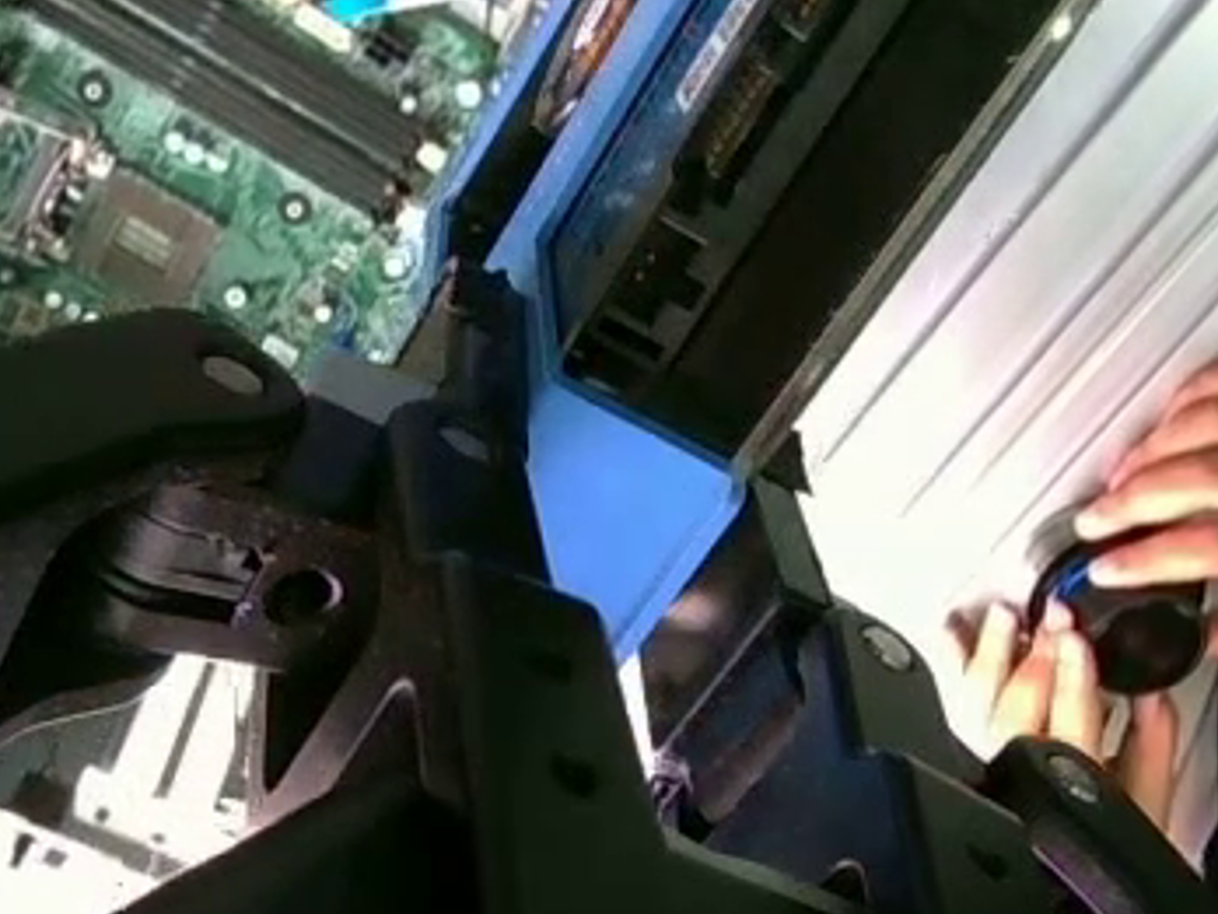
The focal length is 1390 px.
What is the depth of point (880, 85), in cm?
13.1
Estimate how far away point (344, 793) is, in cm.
8.5
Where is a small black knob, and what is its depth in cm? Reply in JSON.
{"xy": [1146, 632], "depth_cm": 51.6}
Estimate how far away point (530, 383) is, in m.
0.135
